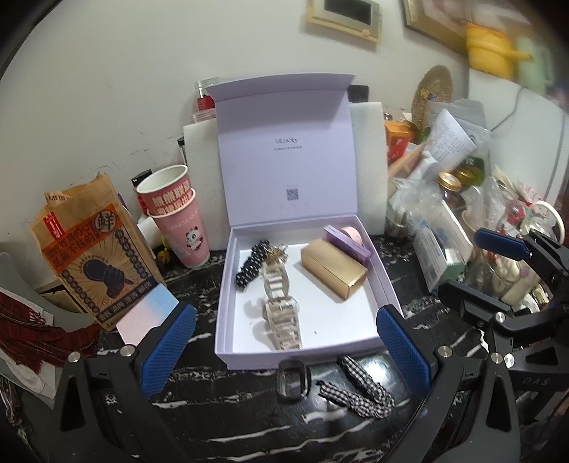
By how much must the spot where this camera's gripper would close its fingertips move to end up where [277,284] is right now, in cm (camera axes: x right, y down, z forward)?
(-0.7, 1.9, 13.7)

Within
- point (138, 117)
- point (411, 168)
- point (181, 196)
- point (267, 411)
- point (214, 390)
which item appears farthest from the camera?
point (138, 117)

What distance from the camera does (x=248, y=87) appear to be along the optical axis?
271mm

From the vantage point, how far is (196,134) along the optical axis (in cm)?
32.1

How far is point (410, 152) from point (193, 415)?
0.54 metres

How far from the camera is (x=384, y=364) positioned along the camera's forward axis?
0.23 meters

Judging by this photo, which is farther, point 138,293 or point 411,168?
point 411,168

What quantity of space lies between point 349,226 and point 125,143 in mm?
569

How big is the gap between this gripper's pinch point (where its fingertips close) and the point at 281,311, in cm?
12.7

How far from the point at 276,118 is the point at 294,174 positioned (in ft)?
0.33

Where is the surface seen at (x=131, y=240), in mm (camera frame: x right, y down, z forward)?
(-228, -1, 269)

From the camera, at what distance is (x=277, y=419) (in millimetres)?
196

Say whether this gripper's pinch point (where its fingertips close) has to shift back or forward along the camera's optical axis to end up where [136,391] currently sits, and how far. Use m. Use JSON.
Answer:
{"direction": "back", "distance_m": 0.087}

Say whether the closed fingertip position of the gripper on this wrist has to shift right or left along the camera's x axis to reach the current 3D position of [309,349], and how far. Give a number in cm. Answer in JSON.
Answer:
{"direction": "right", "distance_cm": 2.8}

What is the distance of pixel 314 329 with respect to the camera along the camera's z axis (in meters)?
0.28

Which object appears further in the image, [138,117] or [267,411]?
[138,117]

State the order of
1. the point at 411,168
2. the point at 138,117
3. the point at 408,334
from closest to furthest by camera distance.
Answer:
the point at 408,334, the point at 411,168, the point at 138,117

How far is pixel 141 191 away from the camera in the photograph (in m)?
0.28

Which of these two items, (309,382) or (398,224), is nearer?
(309,382)

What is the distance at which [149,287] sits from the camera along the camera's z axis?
1.054ft

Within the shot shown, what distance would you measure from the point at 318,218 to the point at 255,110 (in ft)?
0.70

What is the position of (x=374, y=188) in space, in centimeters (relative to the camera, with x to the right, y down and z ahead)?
(16.2, -9.3, 35.8)

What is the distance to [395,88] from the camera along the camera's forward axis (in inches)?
20.28

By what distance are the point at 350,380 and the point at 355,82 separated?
698 millimetres

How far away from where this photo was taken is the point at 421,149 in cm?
32.7

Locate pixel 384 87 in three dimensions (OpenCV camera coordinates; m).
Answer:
(0.319, -0.486, 0.508)

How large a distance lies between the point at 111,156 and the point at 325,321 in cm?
62.9
